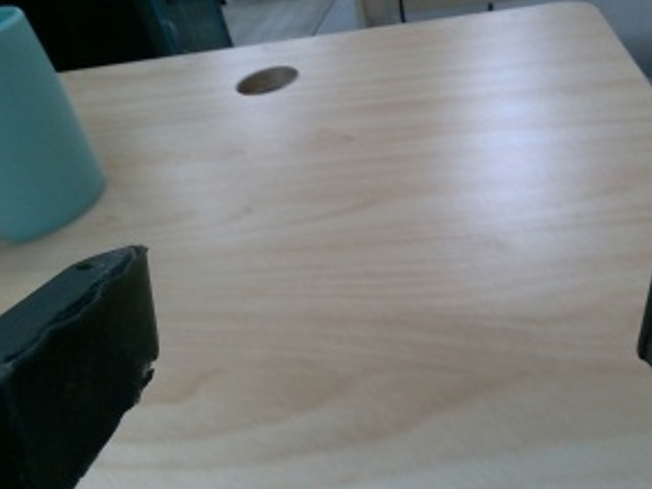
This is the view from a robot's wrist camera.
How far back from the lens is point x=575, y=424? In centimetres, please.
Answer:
That's 14 cm.
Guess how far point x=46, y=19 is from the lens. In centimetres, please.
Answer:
About 131 cm from the camera.
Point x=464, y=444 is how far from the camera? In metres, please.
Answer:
It's 0.14 m away.
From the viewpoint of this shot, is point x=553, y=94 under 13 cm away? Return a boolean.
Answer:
false
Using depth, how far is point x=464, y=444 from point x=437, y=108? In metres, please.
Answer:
That's roughly 0.21 m.
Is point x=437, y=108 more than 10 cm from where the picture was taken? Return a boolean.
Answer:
true
